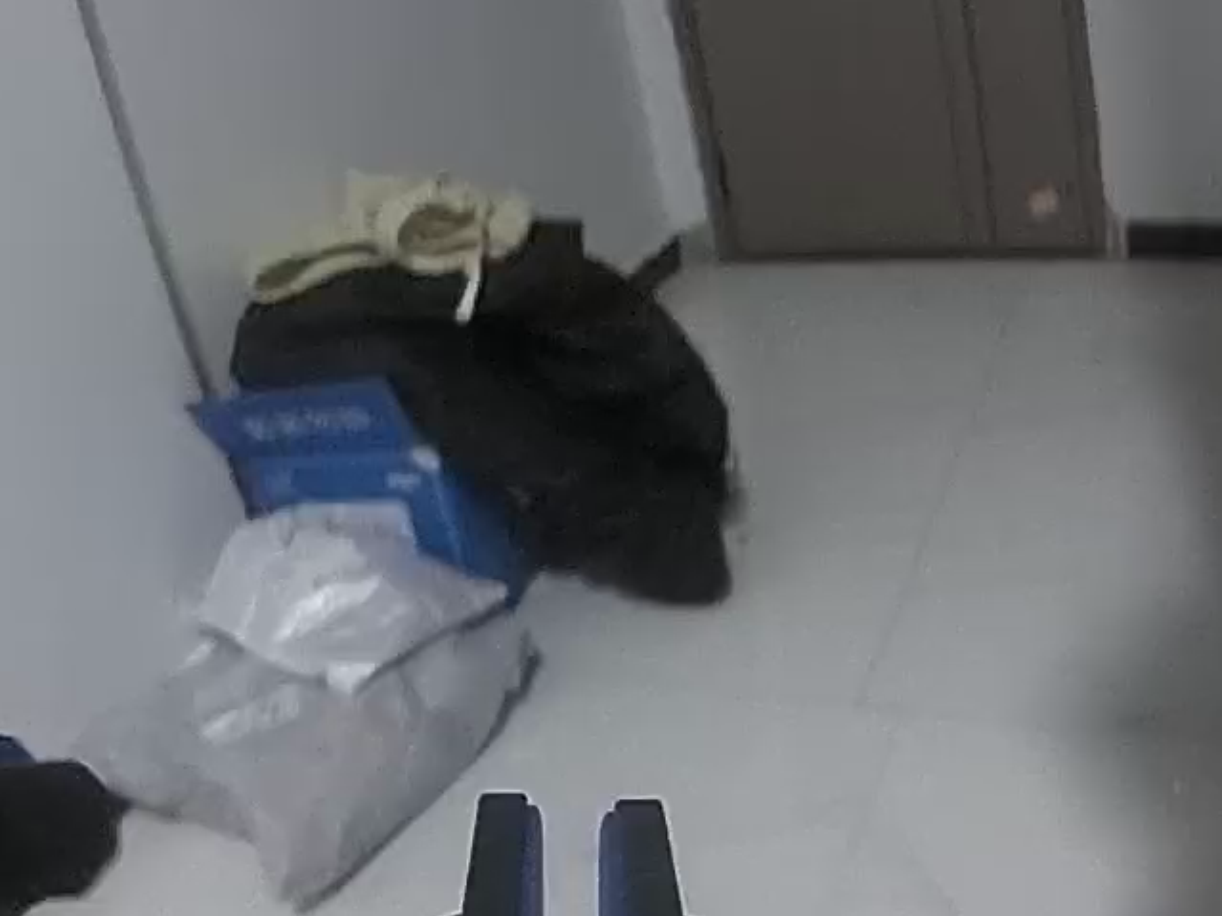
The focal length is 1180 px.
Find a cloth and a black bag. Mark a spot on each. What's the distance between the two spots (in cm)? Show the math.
Cloth: at (423, 224), depth ≈ 127.8 cm
Black bag: at (561, 398), depth ≈ 128.7 cm
Difference in the image plane ≈ 24.9 cm
Depth difference = 128.7 - 127.8 = 0.9 cm
Total distance = √(difference in the image plane² + depth difference²) = √(24.9² + 0.9²) = 24.9 cm
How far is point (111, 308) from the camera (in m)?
1.228
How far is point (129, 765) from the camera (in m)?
1.172
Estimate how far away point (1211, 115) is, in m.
1.909
